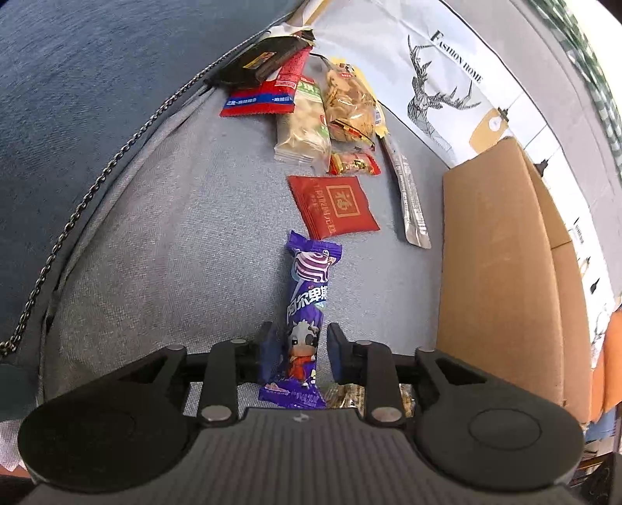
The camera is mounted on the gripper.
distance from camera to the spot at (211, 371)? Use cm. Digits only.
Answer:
7.8
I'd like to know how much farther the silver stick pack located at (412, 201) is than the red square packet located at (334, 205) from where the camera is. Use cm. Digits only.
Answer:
6.0
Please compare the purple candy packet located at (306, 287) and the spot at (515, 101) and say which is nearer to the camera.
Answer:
purple candy packet located at (306, 287)
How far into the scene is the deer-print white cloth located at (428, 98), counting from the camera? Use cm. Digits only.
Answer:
43.3
